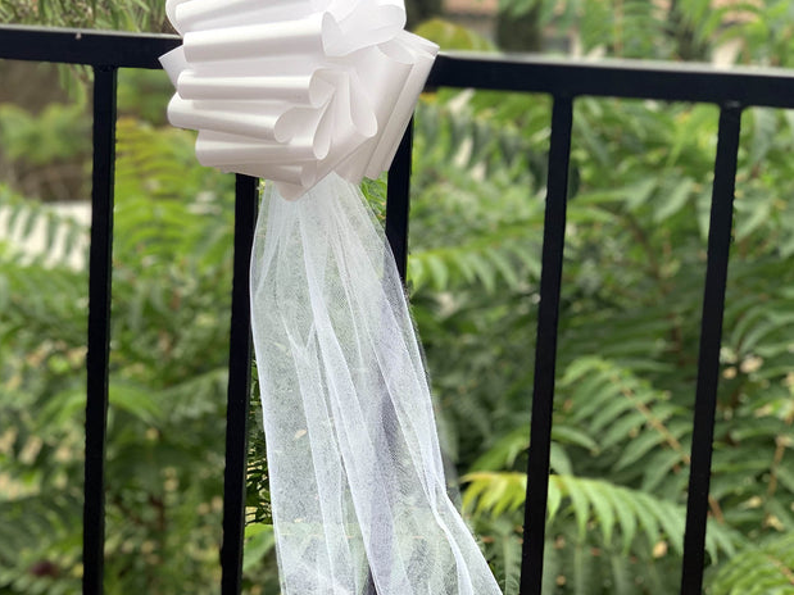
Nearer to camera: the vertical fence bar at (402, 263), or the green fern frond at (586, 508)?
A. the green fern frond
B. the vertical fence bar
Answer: B
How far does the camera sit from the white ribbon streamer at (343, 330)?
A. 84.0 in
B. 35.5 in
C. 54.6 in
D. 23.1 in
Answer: C
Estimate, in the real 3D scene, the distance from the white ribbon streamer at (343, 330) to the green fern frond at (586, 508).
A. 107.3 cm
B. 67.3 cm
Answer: B
